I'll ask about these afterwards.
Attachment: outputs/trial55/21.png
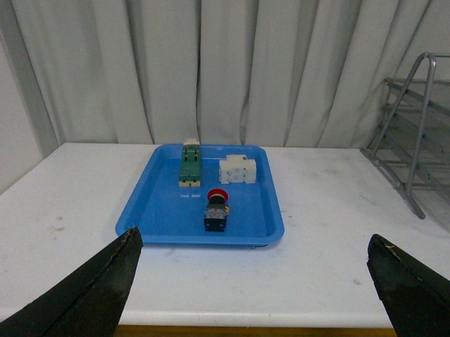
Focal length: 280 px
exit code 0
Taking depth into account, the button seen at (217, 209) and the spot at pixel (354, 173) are thirty-six centimetres apart.
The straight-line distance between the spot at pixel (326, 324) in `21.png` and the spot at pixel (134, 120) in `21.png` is fifty-nine centimetres.
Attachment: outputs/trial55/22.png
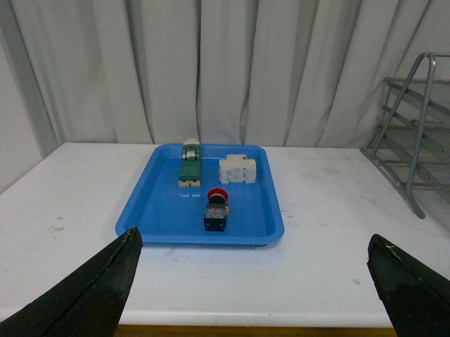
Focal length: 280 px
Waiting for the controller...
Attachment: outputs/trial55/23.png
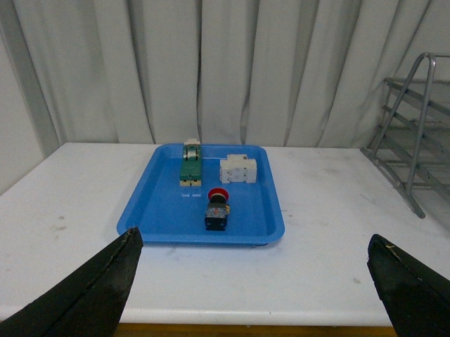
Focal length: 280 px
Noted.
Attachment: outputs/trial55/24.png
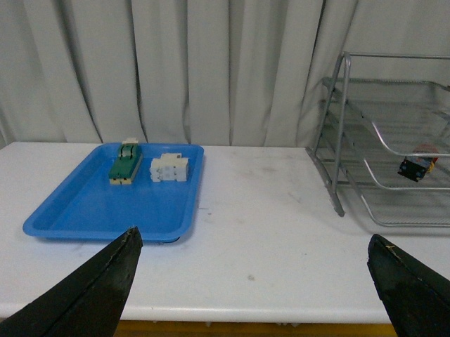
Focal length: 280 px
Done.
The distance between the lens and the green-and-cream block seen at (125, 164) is sixty-one centimetres.
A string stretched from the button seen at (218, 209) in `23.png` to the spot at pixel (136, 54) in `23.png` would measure forty centimetres.
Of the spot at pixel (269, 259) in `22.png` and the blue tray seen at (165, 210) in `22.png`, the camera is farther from the blue tray seen at (165, 210) in `22.png`.
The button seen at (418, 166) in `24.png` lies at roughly forty-six centimetres from the camera.
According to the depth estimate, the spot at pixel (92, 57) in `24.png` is sixty-two centimetres from the camera.
